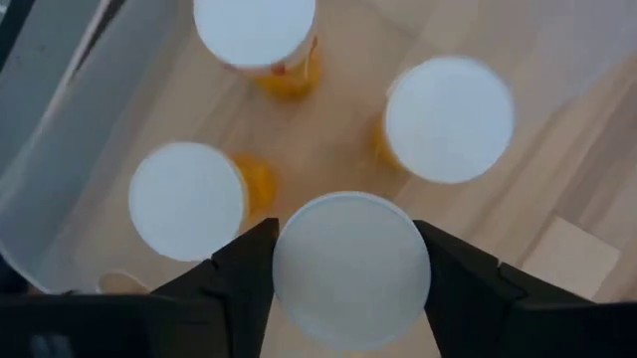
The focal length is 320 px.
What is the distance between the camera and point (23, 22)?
19.1 cm

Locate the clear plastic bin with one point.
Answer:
[60, 149]

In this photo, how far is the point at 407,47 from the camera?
0.590 ft

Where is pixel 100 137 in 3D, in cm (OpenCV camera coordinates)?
(-13.3, -2.7, 19.2)

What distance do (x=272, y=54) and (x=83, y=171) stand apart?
0.153m

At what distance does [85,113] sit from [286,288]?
183mm

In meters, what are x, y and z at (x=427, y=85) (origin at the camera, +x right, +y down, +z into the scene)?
(0.035, -0.032, 0.105)

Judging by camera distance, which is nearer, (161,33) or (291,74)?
(291,74)

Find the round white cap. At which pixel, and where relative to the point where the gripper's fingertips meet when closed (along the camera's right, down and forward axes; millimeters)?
(350,270), offset (-2, 4, -25)

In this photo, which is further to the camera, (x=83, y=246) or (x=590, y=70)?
(x=83, y=246)

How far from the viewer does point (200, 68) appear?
0.615 ft

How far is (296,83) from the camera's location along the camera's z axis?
15.7 centimetres

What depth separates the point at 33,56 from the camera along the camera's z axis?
19.1 centimetres

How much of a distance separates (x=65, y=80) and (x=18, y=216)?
88mm

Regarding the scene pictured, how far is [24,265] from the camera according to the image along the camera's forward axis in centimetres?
19.6

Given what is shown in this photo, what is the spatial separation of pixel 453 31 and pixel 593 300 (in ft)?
0.560

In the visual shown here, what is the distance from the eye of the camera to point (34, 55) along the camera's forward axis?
0.191 meters

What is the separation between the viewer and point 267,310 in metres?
0.092

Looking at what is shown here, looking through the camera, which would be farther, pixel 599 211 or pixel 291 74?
pixel 599 211
